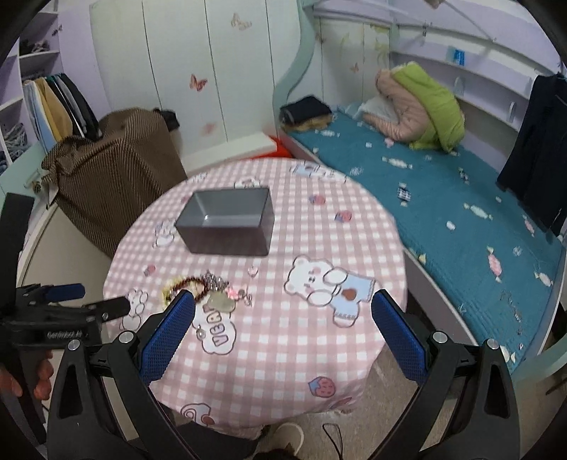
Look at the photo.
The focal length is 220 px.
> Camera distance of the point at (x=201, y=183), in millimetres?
About 512 mm from the camera.
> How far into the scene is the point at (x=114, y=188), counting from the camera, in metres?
Somewhere near 0.658 m.
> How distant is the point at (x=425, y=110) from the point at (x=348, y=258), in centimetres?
Somewhere around 121.6 cm.
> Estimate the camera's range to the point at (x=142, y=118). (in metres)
It's roughly 0.767 m from the lens.
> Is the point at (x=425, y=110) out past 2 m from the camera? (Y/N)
N.
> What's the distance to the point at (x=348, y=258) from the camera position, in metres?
0.319 m, roughly.
